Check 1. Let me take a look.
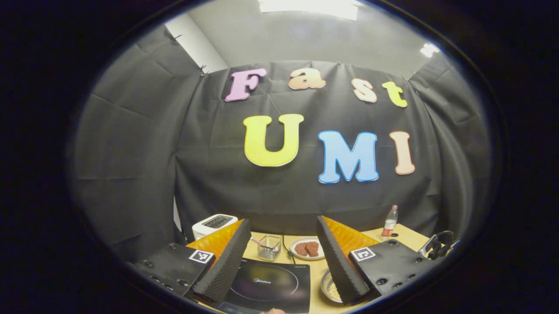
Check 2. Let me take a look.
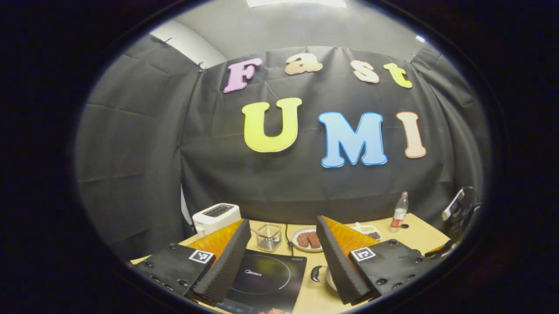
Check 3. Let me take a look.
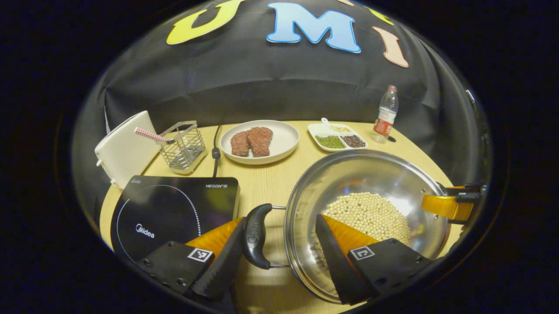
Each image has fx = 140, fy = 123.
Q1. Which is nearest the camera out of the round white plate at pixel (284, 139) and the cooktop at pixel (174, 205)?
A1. the cooktop

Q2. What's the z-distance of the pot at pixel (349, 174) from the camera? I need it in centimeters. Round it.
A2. 22 centimeters

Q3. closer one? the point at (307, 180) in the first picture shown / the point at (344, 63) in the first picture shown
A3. the point at (307, 180) in the first picture shown

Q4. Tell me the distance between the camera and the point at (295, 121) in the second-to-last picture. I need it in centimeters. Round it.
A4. 74 centimeters

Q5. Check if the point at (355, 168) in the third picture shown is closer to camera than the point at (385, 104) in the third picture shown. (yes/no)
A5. yes

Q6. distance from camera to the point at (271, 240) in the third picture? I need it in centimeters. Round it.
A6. 18 centimeters

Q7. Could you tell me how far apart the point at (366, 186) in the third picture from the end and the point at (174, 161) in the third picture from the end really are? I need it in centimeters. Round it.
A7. 126 centimeters

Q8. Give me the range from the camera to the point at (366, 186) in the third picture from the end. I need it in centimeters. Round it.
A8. 69 centimeters

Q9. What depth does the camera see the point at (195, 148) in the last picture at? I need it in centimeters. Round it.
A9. 32 centimeters

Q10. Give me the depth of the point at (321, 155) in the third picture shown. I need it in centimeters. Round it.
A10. 35 centimeters

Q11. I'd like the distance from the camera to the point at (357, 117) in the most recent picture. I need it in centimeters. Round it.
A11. 51 centimeters

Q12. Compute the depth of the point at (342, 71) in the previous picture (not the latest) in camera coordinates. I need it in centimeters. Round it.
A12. 69 centimeters

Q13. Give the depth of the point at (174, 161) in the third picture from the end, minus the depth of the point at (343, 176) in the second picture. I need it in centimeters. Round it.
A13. 12 centimeters

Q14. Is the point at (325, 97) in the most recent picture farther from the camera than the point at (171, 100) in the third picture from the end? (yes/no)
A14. no

